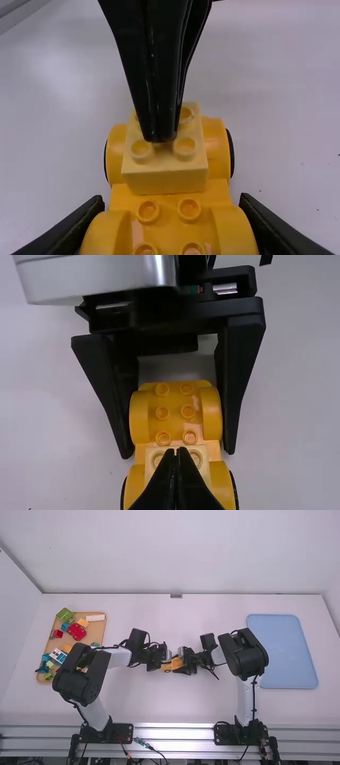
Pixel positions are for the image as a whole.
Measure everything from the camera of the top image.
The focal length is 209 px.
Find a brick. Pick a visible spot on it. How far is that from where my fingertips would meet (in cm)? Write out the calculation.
Where the fingertips would meet: at (172, 206), depth ≈ 9.5 cm
Brick: at (167, 179), depth ≈ 8.3 cm
Forward = object depth - fingertip depth = 8.3 - 9.5 = -1.2 cm
Right of the fingertips ≈ -0.2 cm
Down from the fingertips ≈ -1.5 cm
Straight-line distance = sqrt(forward^2 + right^2 + down^2) = sqrt((-1.2)^2 + (-0.2)^2 + (-1.5)^2) = 1.9 cm
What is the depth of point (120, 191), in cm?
9.4
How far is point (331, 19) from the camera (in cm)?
24.9
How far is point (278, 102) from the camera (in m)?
0.153
